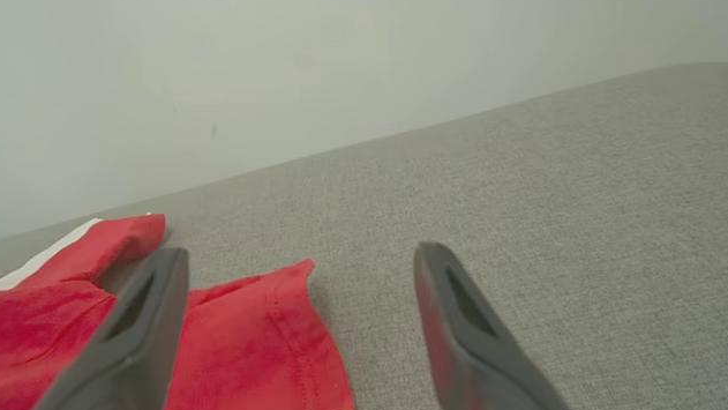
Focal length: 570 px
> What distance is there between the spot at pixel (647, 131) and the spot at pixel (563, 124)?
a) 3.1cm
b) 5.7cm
b
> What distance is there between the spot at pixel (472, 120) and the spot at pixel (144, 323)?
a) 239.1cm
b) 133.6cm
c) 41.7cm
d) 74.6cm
c
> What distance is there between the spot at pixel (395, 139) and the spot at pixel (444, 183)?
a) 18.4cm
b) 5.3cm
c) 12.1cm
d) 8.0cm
c
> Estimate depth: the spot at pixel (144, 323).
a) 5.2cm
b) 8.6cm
b
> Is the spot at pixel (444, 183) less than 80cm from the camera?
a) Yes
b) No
a
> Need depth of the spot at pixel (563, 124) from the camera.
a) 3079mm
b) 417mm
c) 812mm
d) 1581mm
b
